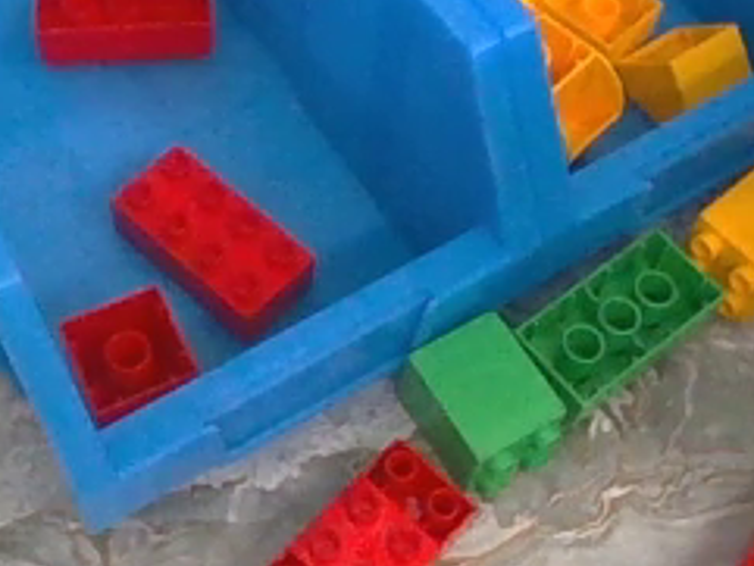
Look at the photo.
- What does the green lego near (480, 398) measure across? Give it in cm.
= 3.8
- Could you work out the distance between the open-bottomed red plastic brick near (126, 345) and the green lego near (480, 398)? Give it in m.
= 0.105
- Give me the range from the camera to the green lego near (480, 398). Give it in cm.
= 36.1
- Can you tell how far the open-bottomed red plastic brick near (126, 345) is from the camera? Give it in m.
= 0.360
